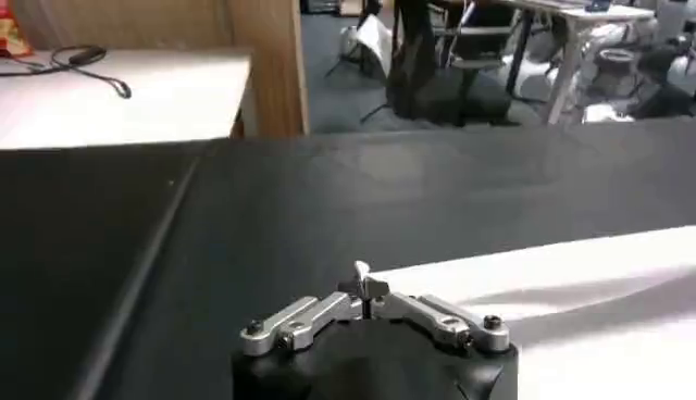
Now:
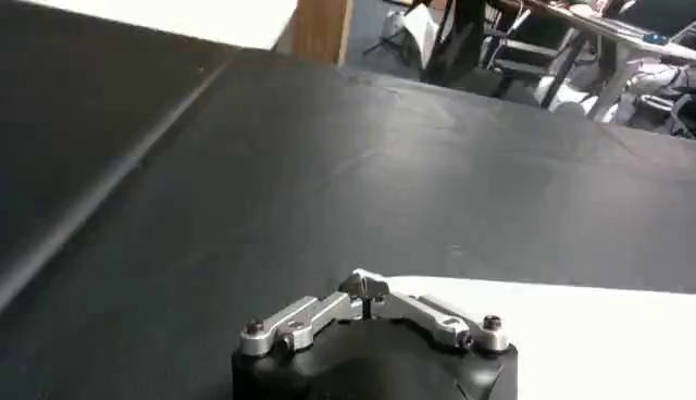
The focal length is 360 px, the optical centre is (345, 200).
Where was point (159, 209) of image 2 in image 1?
[160, 363]
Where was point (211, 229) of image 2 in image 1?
[213, 372]
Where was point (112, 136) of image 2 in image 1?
[101, 288]
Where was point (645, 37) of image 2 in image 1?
[587, 7]
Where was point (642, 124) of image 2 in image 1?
[606, 79]
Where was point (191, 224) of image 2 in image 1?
[194, 371]
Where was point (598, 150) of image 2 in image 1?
[564, 160]
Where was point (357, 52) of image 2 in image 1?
[319, 77]
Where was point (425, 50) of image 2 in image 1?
[385, 58]
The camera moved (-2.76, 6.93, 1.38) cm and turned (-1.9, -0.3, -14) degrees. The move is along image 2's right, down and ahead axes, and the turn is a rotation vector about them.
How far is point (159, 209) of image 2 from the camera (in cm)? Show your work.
Match in image 1: (160, 363)
Lens distortion: small
Corrected for the turn = (160, 363) rotated by (1.9, 0.3, 14) degrees = (133, 300)
Disparity in y = 300 - 209 = 91 px
Pixels from centre = 300 - 200 = 100 px
Depth = (focal length * move down - pixels from centre * move ahead) / disparity = (360 * 6.93 - 100 * 1.38) / 91 = (2494.8 - 138) / 91 = 2356.8 / 91 = 25.9 cm
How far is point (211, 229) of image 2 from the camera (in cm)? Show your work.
Match in image 1: (213, 372)
Lens distortion: small
Corrected for the turn = (213, 372) rotated by (1.9, 0.3, 14) degrees = (181, 321)
Disparity in y = 321 - 229 = 92 px
Pixels from centre = 321 - 200 = 121 px
Depth = (focal length * move down - pixels from centre * move ahead) / disparity = (360 * 6.93 - 121 * 1.38) / 92 = (2494.8 - 166.98) / 92 = 2327.82 / 92 = 25.3 cm
